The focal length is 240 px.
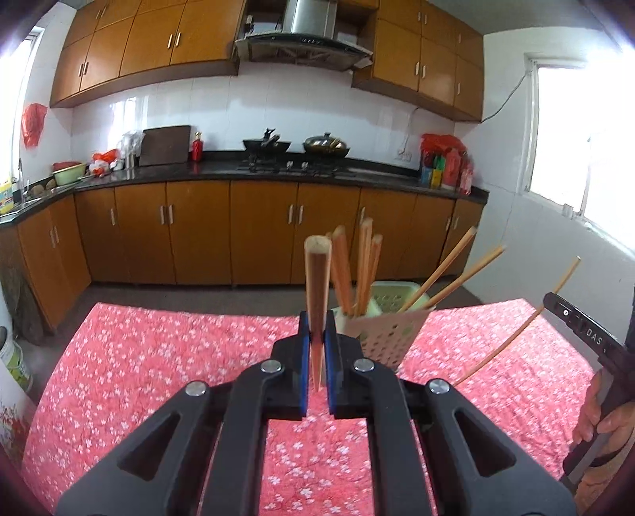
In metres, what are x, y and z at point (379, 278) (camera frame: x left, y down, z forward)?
(-0.459, 0.139, 1.737)

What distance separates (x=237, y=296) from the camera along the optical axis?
1474 millimetres

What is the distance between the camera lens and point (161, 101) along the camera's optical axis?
127.8 cm

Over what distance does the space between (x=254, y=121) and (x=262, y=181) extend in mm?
682

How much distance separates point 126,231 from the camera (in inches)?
45.18

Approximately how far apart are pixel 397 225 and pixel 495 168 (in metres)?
1.05

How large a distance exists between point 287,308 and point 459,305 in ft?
4.28

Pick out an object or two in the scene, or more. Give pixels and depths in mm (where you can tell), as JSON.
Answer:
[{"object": "pale perforated utensil holder", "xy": [383, 332], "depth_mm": 287}, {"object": "wooden chopstick", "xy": [318, 286]}, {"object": "red floral tablecloth", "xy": [159, 357], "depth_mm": 307}]

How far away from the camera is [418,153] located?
1912 mm

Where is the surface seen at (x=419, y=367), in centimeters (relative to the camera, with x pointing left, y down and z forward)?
(-17.8, 18.7, 36.7)

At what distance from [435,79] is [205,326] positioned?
202.9 cm

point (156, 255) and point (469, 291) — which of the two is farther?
point (469, 291)

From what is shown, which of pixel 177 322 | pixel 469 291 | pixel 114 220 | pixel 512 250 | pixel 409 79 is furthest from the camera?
pixel 469 291

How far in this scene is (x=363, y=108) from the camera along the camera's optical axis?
165.5 cm

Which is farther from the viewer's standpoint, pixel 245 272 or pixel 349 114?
pixel 349 114

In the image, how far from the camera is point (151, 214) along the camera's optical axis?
3.787 feet

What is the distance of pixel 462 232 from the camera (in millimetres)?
1708

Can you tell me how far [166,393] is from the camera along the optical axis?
0.26 metres
